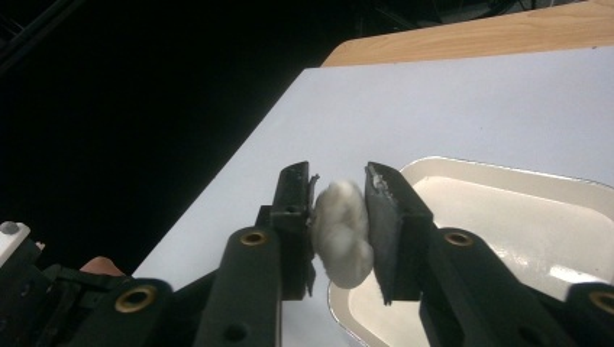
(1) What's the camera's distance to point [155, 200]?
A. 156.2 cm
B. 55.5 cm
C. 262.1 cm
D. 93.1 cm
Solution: D. 93.1 cm
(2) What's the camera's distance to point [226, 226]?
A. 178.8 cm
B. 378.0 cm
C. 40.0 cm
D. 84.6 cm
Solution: C. 40.0 cm
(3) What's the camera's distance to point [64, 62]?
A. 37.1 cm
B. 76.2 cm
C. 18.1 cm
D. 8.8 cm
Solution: B. 76.2 cm
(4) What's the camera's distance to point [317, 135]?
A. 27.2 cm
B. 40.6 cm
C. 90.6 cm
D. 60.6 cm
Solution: B. 40.6 cm
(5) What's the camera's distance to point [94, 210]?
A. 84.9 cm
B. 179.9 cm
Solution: A. 84.9 cm
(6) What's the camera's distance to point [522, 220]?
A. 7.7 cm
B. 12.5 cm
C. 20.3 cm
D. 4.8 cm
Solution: C. 20.3 cm
